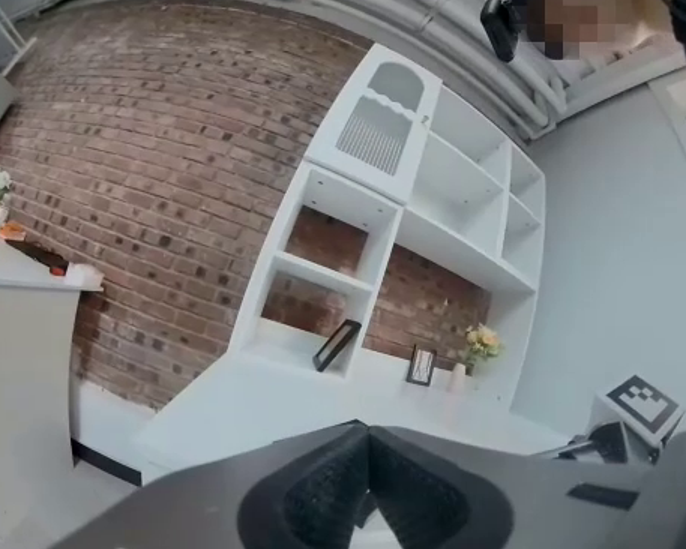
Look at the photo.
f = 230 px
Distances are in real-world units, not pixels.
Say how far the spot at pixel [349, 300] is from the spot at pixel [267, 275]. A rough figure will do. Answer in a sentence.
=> The spot at pixel [267, 275] lies at a distance from the spot at pixel [349, 300] of about 27 cm.
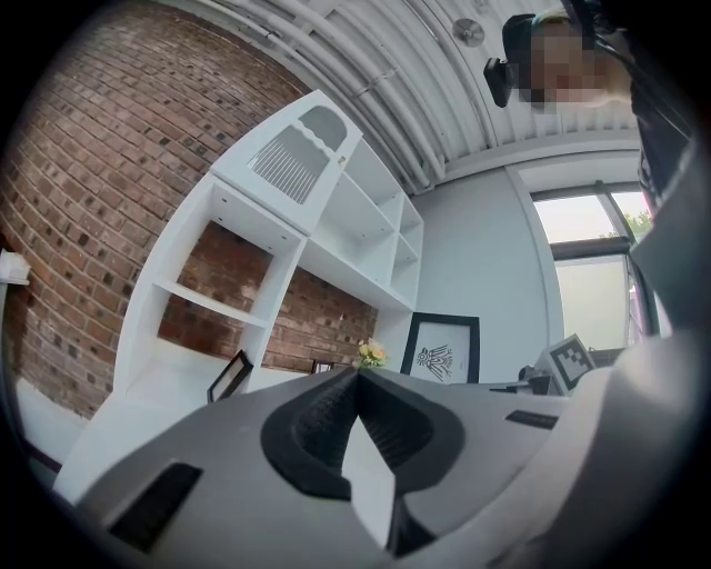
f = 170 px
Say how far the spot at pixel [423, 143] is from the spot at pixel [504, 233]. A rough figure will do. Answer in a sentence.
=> The spot at pixel [504, 233] lies at a distance from the spot at pixel [423, 143] of about 92 cm.
